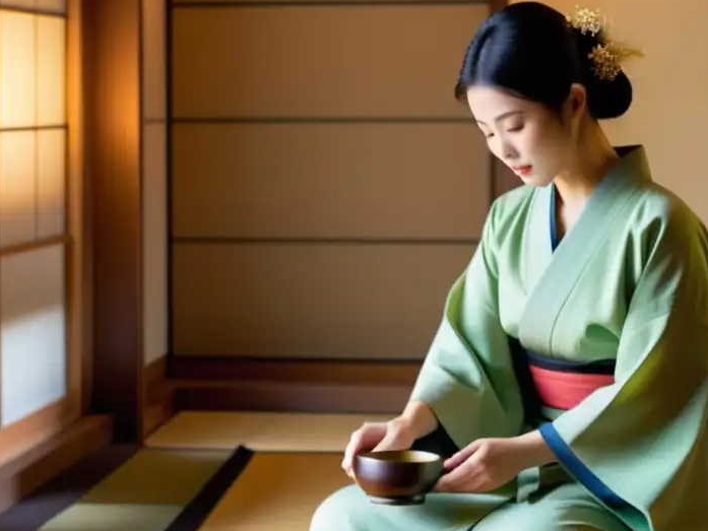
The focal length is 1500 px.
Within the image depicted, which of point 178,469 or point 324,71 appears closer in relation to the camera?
point 178,469

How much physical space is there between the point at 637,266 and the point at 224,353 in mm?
2916

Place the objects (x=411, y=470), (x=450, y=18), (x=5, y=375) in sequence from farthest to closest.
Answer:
(x=450, y=18) > (x=5, y=375) > (x=411, y=470)

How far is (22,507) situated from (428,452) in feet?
4.18

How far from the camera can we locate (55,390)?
4.59 meters

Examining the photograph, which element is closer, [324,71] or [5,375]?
[5,375]

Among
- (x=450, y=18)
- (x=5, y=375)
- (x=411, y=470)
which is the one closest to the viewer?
(x=411, y=470)

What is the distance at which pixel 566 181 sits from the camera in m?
3.07

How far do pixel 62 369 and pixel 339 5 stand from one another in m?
1.70

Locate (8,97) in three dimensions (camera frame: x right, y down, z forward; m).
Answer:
(-0.95, -0.46, 4.18)

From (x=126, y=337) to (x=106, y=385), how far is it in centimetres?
16

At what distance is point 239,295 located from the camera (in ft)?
18.3

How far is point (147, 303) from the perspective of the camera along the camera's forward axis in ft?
17.0

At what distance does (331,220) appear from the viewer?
552 cm

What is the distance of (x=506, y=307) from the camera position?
3.17 metres

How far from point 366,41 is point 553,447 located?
2867 millimetres

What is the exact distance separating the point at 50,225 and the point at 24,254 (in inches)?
10.0

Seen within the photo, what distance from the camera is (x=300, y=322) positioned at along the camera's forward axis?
5557 mm

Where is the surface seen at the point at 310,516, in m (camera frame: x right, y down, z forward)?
(-0.11, 0.61, 3.66)

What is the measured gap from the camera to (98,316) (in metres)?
4.78

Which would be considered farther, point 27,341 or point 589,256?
point 27,341

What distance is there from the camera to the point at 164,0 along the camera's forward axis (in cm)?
546

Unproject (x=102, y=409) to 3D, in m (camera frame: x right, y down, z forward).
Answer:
(-0.79, 0.45, 4.73)
